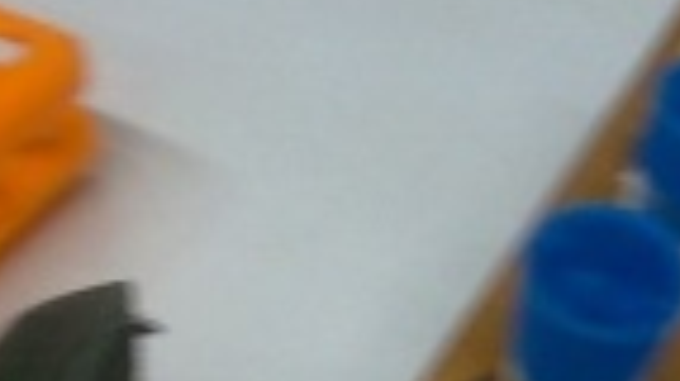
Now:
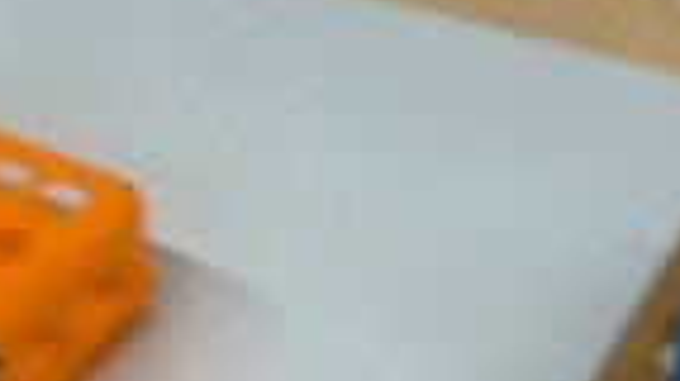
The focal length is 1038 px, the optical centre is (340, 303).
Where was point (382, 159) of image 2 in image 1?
[333, 34]
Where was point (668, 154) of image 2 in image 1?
[622, 33]
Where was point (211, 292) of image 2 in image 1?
[156, 160]
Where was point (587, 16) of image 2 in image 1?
out of view
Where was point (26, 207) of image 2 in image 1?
out of view
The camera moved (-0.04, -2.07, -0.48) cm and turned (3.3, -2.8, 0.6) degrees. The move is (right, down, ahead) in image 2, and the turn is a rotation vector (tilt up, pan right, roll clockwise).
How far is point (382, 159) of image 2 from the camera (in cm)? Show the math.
Match in image 1: (333, 34)
Lens distortion: small
Without the rotation = (333, 34) rotated by (-3.3, 2.8, -0.6) degrees = (381, 97)
Parallax in y = 97 - 159 = -62 px
Pixels from centre = 97 - 303 = -206 px
Depth = (focal length · move down - pixels from centre · move ahead) / parallax = (1038 · (-2.07) - (-206) · (-0.48)) / (-62) = (-2148.66 - 98.88) / (-62) = -2247.54 / (-62) = 36.3 cm
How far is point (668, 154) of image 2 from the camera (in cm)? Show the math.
Match in image 1: (622, 33)
Lens distortion: small
Without the rotation = (622, 33) rotated by (-3.3, 2.8, -0.6) degrees = (671, 89)
Parallax in y = 89 - 154 = -65 px
Pixels from centre = 89 - 303 = -214 px
Depth = (focal length · move down - pixels from centre · move ahead) / parallax = (1038 · (-2.07) - (-214) · (-0.48)) / (-65) = (-2148.66 - 102.72) / (-65) = -2251.38 / (-65) = 34.6 cm
